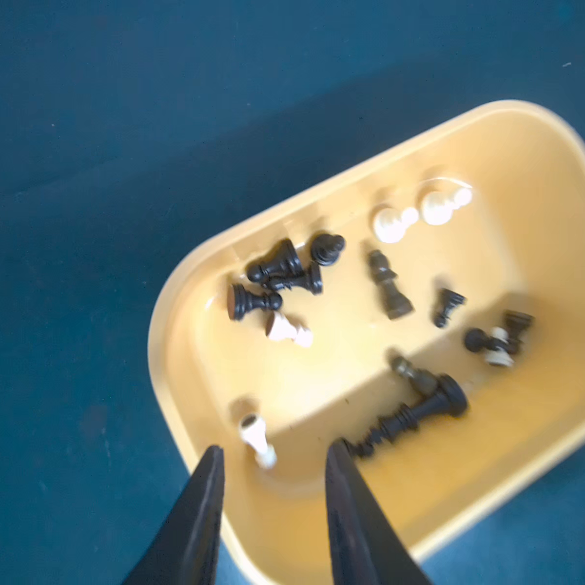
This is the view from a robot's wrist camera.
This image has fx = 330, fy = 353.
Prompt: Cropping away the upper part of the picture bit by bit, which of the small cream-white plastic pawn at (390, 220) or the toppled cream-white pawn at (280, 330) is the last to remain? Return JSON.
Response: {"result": "the toppled cream-white pawn"}

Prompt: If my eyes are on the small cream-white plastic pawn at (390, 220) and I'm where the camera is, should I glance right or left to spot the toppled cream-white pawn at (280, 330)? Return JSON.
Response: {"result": "left"}

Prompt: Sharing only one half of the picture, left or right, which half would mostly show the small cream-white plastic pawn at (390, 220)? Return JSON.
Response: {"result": "right"}

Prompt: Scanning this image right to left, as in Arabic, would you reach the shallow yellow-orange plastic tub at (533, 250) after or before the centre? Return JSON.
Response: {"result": "before"}

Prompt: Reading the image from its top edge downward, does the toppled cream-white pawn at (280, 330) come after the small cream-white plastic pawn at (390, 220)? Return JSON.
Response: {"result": "yes"}

